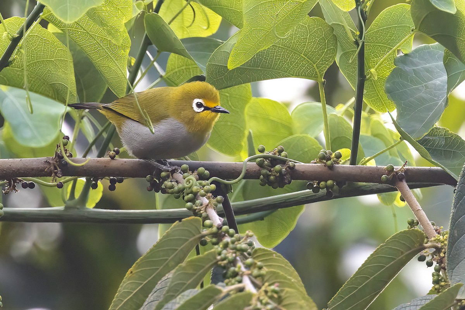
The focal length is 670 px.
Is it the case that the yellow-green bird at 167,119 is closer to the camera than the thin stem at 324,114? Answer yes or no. No
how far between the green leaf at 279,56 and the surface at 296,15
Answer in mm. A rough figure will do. 50 millimetres
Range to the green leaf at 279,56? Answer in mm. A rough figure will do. 380 millimetres
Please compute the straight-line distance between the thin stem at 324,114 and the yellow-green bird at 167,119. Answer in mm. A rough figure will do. 159 millimetres
